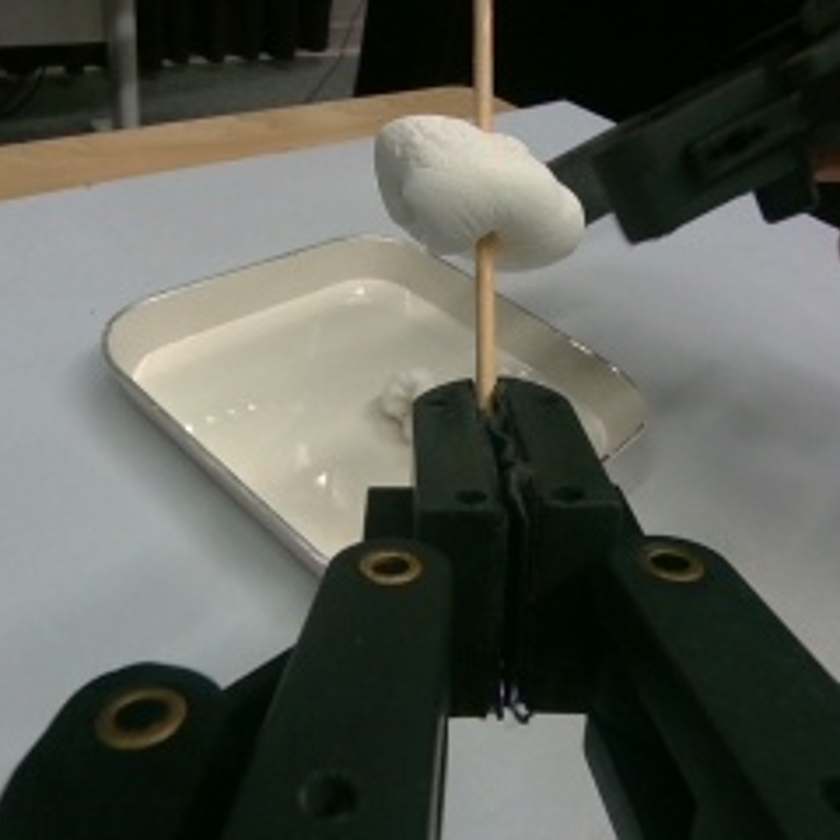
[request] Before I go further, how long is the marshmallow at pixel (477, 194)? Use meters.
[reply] About 0.026 meters
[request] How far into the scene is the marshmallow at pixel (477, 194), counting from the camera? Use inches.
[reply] About 3.4 inches
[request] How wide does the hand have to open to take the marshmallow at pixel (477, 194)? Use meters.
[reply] About 0.014 meters
